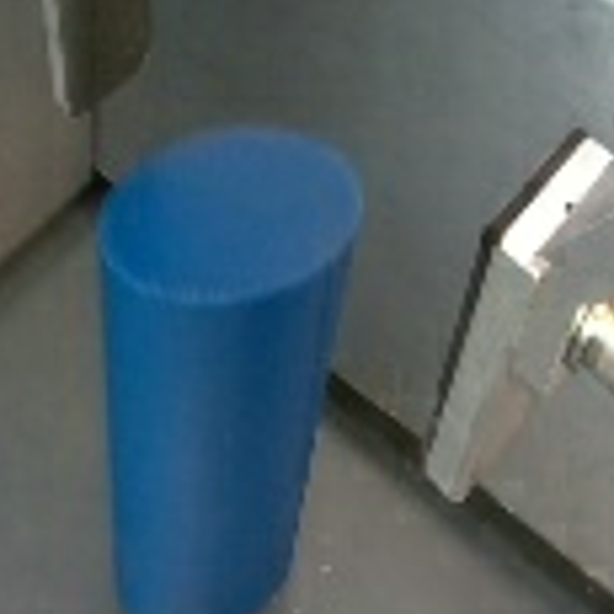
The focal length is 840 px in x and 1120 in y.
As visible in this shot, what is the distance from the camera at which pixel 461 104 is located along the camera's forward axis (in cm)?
26.2

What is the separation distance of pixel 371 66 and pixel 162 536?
135 mm

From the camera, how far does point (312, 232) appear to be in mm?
165

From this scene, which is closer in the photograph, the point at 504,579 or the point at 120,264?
the point at 120,264

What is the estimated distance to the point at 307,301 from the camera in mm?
161

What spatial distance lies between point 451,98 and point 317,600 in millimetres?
119

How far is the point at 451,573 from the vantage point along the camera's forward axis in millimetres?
248

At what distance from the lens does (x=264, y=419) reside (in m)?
0.17

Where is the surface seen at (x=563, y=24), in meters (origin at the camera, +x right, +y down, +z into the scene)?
(0.073, -0.060, 0.256)

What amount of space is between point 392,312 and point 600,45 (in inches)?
3.18

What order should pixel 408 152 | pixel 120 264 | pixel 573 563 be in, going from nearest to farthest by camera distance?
pixel 120 264
pixel 573 563
pixel 408 152

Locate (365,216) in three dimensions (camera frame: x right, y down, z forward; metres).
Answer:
(0.018, -0.021, 0.267)

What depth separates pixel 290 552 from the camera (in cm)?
22.6

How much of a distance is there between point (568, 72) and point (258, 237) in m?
0.13

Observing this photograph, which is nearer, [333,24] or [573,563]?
[573,563]

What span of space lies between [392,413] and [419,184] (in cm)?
5.3

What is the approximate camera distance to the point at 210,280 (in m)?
0.15

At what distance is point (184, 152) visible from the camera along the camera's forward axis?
0.17 meters

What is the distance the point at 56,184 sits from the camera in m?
0.29

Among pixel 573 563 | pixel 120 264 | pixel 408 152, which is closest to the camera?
pixel 120 264

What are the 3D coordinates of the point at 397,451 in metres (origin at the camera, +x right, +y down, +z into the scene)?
(0.028, 0.035, 0.268)

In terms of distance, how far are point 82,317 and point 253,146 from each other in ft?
0.40

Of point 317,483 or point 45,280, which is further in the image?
point 45,280
